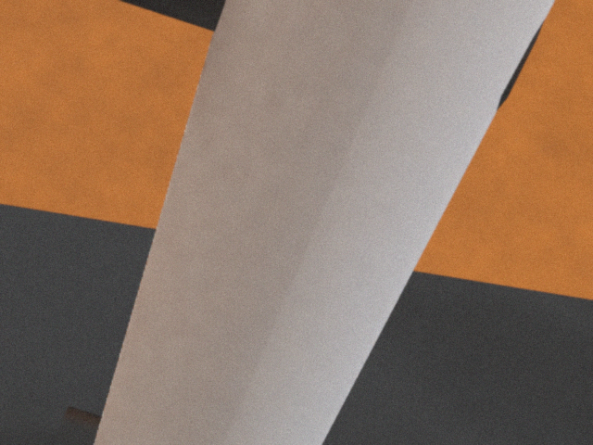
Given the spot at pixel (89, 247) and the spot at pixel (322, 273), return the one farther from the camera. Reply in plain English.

Of the spot at pixel (89, 247) and the spot at pixel (322, 273), the more distant from the viewpoint is the spot at pixel (89, 247).

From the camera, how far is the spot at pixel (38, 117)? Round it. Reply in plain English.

Seen from the camera, the spot at pixel (38, 117) lies at a depth of 2.0 m.

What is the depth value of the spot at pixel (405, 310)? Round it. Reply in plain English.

Relative to the camera, the spot at pixel (405, 310) sits at a depth of 1.0 m.

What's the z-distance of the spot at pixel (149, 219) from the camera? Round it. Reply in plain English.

The distance from the camera to the spot at pixel (149, 219) comes out to 2.0 m.

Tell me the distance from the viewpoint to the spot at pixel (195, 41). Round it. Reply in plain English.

From the lens, the spot at pixel (195, 41) is about 2.1 m away.

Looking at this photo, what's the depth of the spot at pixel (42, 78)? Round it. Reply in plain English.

The spot at pixel (42, 78) lies at roughly 2.0 m from the camera.

